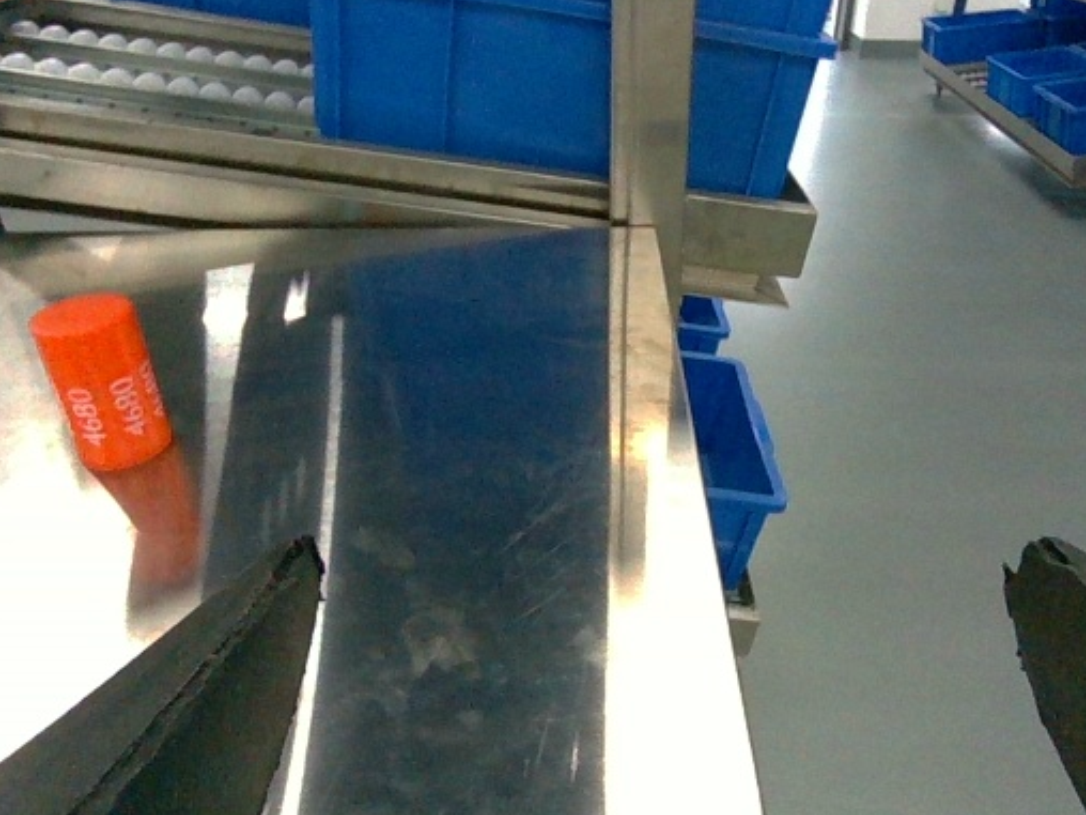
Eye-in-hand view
the orange capacitor located at x=88, y=339 estimated length (m): 0.09
